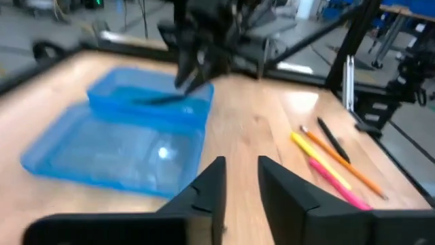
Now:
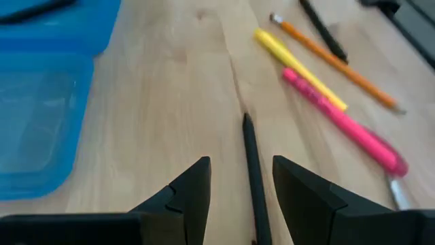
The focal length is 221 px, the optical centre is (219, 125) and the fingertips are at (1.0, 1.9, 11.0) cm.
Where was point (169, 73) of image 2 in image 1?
[241, 149]
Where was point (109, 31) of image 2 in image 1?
[205, 118]
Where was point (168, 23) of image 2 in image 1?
[238, 119]
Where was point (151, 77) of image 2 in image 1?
[230, 149]
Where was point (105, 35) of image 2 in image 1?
[206, 120]
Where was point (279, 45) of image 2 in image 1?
[306, 144]
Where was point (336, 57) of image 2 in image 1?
[342, 158]
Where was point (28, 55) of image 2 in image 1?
[166, 123]
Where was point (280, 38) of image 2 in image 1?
[307, 140]
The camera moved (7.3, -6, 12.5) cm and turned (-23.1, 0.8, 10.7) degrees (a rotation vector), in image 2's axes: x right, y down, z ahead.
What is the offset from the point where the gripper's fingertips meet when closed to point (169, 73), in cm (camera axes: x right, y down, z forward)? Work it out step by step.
In image 1: (241, 149)
Lens distortion: small
With the camera's turn undone = (241, 149) rotated by (23.1, -0.8, -10.7) degrees = (234, 54)
Shift in x = 234 - 169 = 65 px
Pixels from centre = 234 - 219 = 15 px
Depth = (focal length * move right - pixels from centre * move ahead) / shift = (221 * 7.3 - 15 * 12.5) / 65 = (1613.3 - 187.5) / 65 = 1425.8 / 65 = 21.9 cm
Right of the camera = (x - centre x) * depth / focal length = (169 - 219) * 21.9 / 221 = -5.0 cm
Down from the camera = (y - centre y) * depth / focal length = (73 - 125) * 21.9 / 221 = -5.2 cm
From the fingertips = (right, down, depth) - fingertips = (-5.0, -5.2, 21.9) - (1.0, 1.9, 11.0) = (-6.0, -7.1, 10.9) cm
Between the fingers? no
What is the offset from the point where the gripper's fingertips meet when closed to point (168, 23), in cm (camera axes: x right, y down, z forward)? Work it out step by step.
In image 1: (238, 119)
Lens distortion: small
With the camera's turn undone = (238, 119) rotated by (23.1, -0.8, -10.7) degrees = (226, 21)
Shift in x = 226 - 168 = 58 px
Pixels from centre = 226 - 219 = 7 px
Depth = (focal length * move right - pixels from centre * move ahead) / shift = (221 * 7.3 - 7 * 12.5) / 58 = (1613.3 - 87.5) / 58 = 1525.8 / 58 = 26.3 cm
Right of the camera = (x - centre x) * depth / focal length = (168 - 219) * 26.3 / 221 = -6.1 cm
Down from the camera = (y - centre y) * depth / focal length = (23 - 125) * 26.3 / 221 = -12.1 cm
From the fingertips = (right, down, depth) - fingertips = (-6.1, -12.1, 26.3) - (1.0, 1.9, 11.0) = (-7.1, -14.0, 15.3) cm
Between the fingers? no
